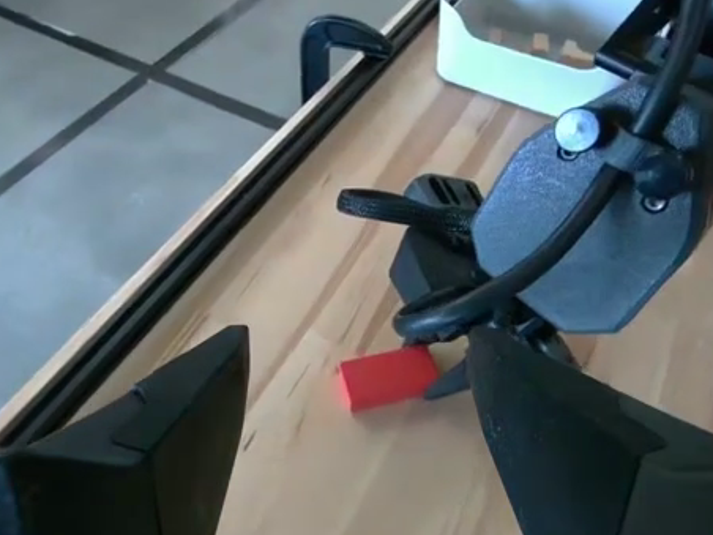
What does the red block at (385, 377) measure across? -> About 0.032 m.
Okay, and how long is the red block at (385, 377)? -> 0.064 m end to end.
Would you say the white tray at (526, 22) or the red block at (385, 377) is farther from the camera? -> The white tray, it's more distant.
